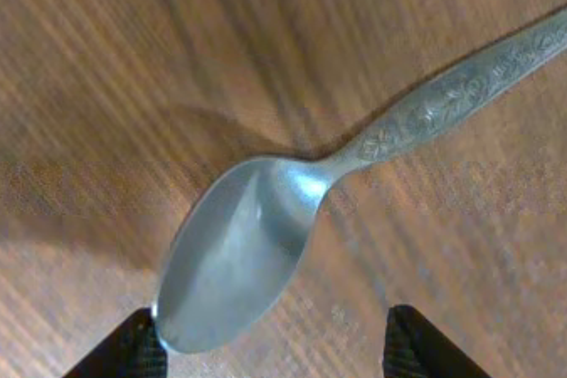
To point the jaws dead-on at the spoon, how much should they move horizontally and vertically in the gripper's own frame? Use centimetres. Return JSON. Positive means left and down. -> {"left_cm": 0.6, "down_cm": -0.6}
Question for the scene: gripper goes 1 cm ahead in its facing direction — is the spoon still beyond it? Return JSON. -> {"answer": true}
